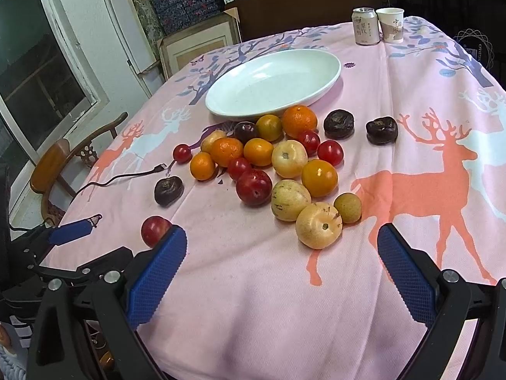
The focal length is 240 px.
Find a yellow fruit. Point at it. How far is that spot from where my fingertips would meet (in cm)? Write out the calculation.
Where the fingertips would meet: at (284, 225), depth: about 12.9 cm
Yellow fruit: at (319, 224), depth: about 19.3 cm
Forward = object depth - fingertip depth = 19.3 - 12.9 = 6.4 cm
Right of the fingertips: about 2.9 cm
Down from the fingertips: about 1.8 cm
Straight-line distance = sqrt(forward^2 + right^2 + down^2) = sqrt(6.4^2 + 2.9^2 + 1.8^2) = 7.3 cm
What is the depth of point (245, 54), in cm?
66.7
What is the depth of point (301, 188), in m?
0.220
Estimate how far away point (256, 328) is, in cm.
15.9
